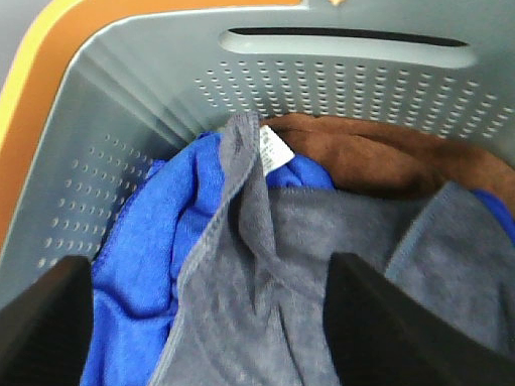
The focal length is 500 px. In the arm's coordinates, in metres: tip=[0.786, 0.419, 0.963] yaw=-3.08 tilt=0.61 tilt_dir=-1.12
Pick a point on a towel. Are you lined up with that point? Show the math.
Towel: pixel (289, 272)
Where the gripper would land, going straight down: (267, 274)
Gap right in the picture ≈ 0.011 m
Gap up in the picture ≈ 0.000 m
Picture right, in the arm's axes = (cos(yaw), sin(yaw)) = (cos(-3.08), sin(-3.08)) = (-0.998, -0.062)
Picture up, in the arm's axes = (-sin(yaw), cos(yaw)) = (0.062, -0.998)
Move = gap right × picture right + gap up × picture up = 0.011 × (-0.998, -0.062) + 0.000 × (0.062, -0.998) = (-0.011, -0.001) m
Target = tip + move = (0.786, 0.419) + (-0.011, -0.001) = (0.775, 0.418) m
Length of the move = √((-0.011)² + (-0.001)²) = 0.011 m
Lined up (within 0.02 m)? 0.011 < 0.02, so yes
